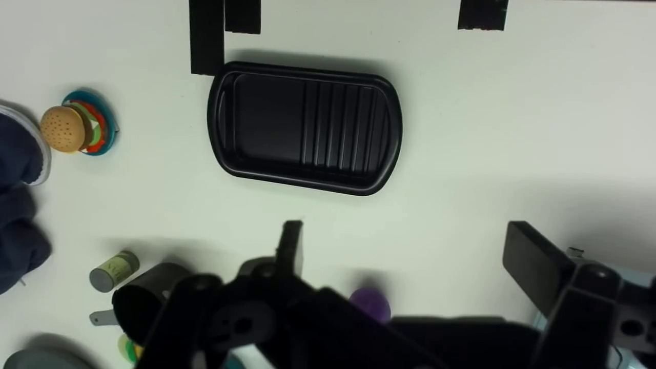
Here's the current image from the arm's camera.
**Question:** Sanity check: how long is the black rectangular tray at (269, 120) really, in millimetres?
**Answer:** 258 millimetres

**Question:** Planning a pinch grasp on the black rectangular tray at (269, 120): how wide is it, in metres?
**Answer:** 0.152 metres

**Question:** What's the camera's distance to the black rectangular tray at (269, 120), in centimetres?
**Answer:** 50.6 centimetres

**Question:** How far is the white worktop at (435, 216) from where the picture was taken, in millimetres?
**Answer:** 502 millimetres

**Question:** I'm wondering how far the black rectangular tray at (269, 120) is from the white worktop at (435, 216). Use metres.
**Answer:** 0.257 metres

